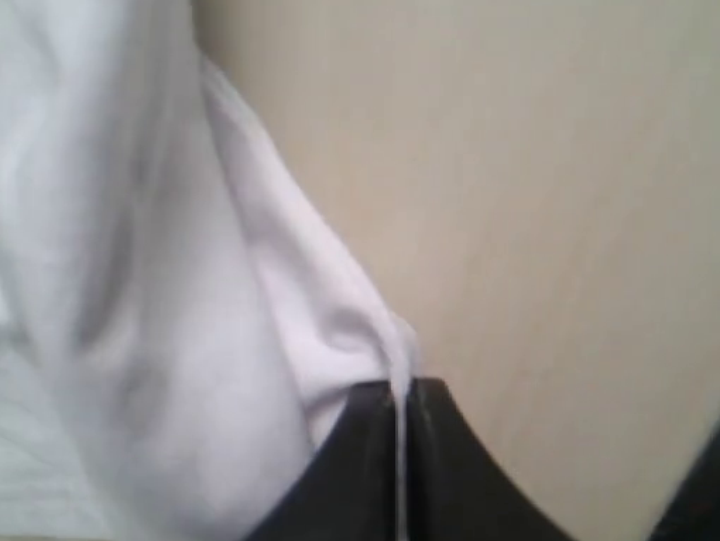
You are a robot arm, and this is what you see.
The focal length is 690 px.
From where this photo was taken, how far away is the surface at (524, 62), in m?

0.110 m

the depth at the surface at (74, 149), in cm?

11.5 cm

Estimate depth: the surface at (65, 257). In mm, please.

125 mm

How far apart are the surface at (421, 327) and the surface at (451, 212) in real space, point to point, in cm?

2.8 cm

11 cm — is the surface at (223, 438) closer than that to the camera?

Nope

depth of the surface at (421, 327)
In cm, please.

14.5 cm

